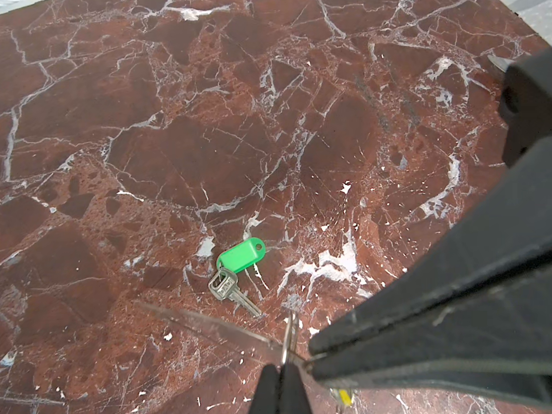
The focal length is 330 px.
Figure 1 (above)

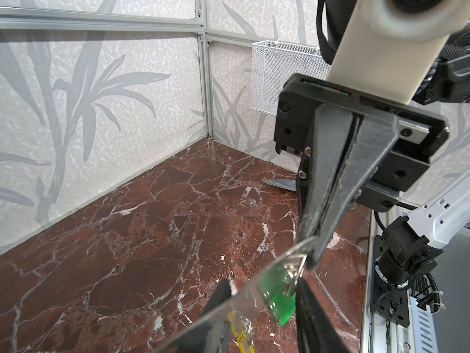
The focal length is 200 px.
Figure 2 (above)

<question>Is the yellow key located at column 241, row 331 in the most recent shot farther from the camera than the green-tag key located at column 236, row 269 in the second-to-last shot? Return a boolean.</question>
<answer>false</answer>
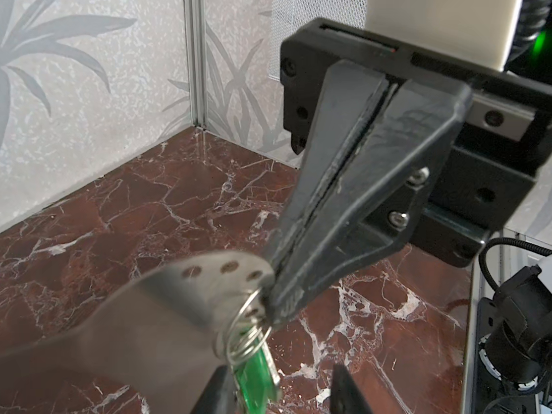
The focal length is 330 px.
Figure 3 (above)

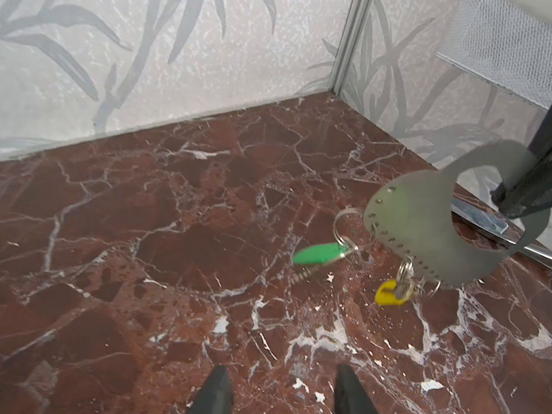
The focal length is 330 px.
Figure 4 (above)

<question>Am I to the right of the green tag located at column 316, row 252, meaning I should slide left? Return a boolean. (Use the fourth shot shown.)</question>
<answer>false</answer>
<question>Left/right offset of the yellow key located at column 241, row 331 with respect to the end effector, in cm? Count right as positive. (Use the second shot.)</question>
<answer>-0.9</answer>
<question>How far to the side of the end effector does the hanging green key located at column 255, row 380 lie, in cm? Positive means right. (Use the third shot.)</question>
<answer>-0.7</answer>
